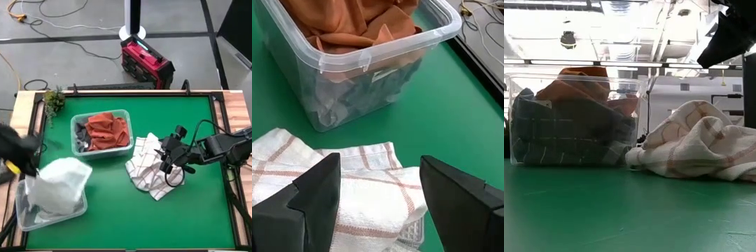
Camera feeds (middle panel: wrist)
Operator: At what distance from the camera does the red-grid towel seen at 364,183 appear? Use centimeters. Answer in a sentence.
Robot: From the lens, the red-grid towel seen at 364,183 is about 21.1 cm away.
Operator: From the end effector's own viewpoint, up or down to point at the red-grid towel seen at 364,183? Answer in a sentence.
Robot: For the jaws to point directly at the red-grid towel seen at 364,183, the camera frame direction is down.
